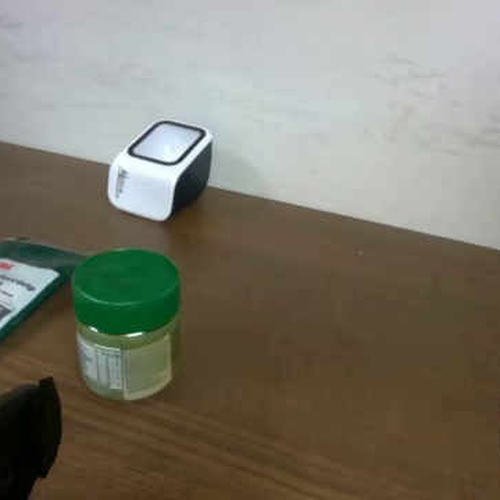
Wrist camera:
How wide do my fingers need to spread to hold the smooth green lid in centimetres? Round it. Answer in JSON.
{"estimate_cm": 6}
Work out how far the smooth green lid is from the camera's viewpoint. (Unit: centimetres) Round it. Answer in JSON.
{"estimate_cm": 28}
